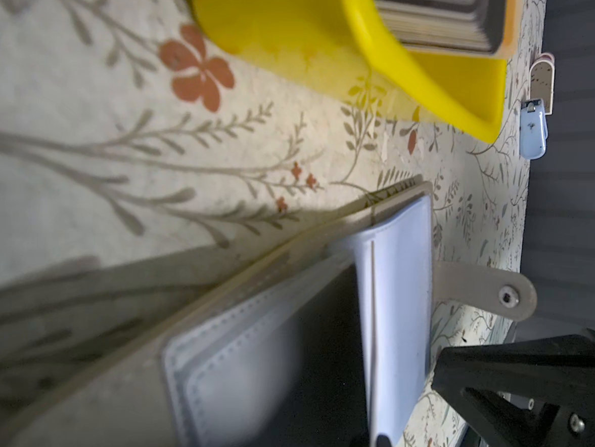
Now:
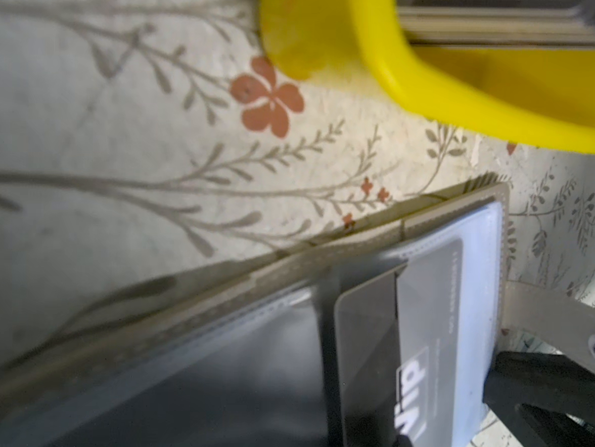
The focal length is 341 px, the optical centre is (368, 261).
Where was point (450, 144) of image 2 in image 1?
[364, 139]
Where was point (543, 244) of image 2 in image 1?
[439, 236]
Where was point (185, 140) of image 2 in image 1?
[109, 101]
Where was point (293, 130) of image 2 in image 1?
[224, 106]
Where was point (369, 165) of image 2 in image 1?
[297, 150]
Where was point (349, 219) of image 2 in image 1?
[281, 203]
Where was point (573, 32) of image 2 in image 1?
[467, 38]
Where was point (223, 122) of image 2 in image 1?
[151, 87]
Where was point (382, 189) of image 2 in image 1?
[310, 175]
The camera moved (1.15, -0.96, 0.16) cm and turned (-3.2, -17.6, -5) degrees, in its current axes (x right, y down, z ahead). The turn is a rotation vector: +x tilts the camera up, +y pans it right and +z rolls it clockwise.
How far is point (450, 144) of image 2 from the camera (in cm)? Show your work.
Match in image 1: (364, 139)
Lens distortion: small, but non-square pixels can throw off triangulation
Depth by eye ≈ 10.9 cm
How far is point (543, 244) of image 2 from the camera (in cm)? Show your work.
Match in image 1: (439, 236)
Lens distortion: small
Corrected for the turn = (439, 236) rotated by (3.2, 17.6, 5) degrees = (564, 224)
Parallax in x = 564 − 543 = 21 px
Pixels from centre = 564 − 368 = 196 px
Depth = (focal length × move right − pixels from centre × move ahead) ÷ parallax = (341 × 1.15 − 196 × 0.16) ÷ 21 = (392.15 − 31.36) ÷ 21 = 360.79 ÷ 21 = 17.2 cm
